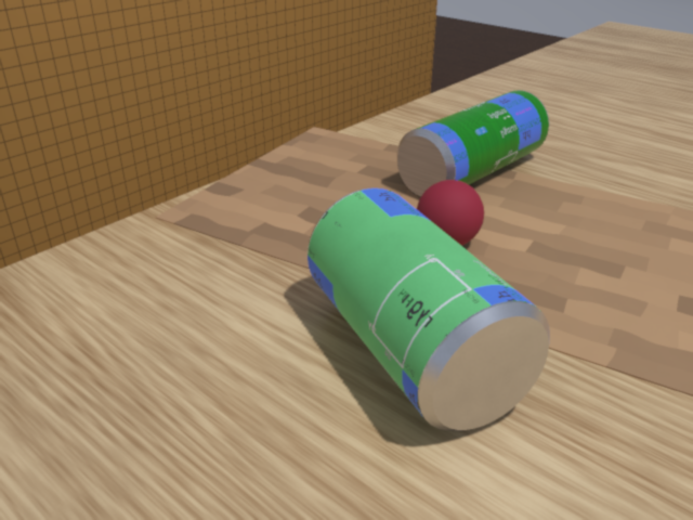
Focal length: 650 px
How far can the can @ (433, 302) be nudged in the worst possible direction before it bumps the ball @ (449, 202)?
30 millimeters.
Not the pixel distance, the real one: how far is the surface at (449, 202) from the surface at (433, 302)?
142 millimeters.
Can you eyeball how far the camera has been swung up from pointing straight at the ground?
58°.
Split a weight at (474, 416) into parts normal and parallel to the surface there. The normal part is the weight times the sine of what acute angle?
0°.
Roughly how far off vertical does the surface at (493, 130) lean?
42°.
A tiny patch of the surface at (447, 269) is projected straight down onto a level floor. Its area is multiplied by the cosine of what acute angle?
5°.
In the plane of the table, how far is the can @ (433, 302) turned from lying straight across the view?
64°.
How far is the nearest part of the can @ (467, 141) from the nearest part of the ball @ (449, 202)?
24 millimeters.
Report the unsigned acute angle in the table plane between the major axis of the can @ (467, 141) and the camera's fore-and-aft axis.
44°.
